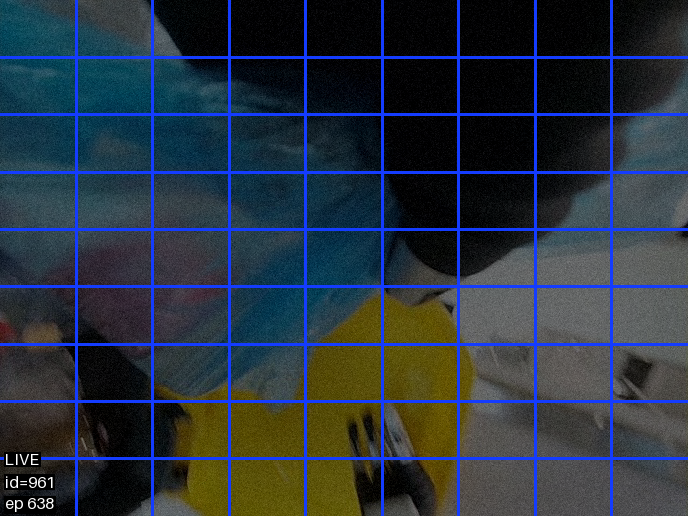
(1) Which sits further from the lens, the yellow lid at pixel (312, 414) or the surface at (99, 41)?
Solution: yellow lid at pixel (312, 414)
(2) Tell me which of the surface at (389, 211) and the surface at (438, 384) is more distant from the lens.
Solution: surface at (438, 384)
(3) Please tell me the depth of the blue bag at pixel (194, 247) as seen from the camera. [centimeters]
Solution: 11.0
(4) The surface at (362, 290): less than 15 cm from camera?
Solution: Yes
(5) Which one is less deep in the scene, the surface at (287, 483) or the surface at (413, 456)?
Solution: surface at (413, 456)
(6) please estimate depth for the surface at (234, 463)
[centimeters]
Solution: 39.1
